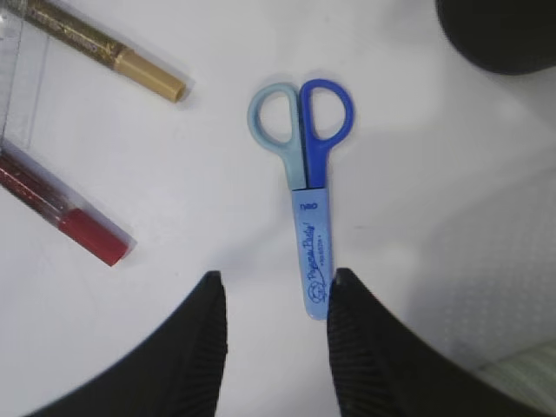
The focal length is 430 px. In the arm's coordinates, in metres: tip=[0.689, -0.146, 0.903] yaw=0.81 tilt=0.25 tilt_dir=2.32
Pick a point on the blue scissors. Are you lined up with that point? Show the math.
Blue scissors: at (306, 195)
Where the gripper would land: (269, 206)
Error right in the picture ≈ 0.019 m
Error up in the picture ≈ 0.007 m
Picture right, in the arm's axes = (cos(yaw), sin(yaw)) = (cos(0.81), sin(0.81)) = (0.689, 0.724)
Picture up, in the arm's axes = (-sin(yaw), cos(yaw)) = (-0.724, 0.689)
Move = error right × picture right + error up × picture up = 0.019 × (0.689, 0.724) + 0.007 × (-0.724, 0.689) = (0.008, 0.019) m
New position = tip + move = (0.689, -0.146) + (0.008, 0.019) = (0.697, -0.127) m
Distance to move = √(0.008² + 0.019²) = 0.021 m
Lined up (within 0.02 m)? 0.021 ≥ 0.02, so no
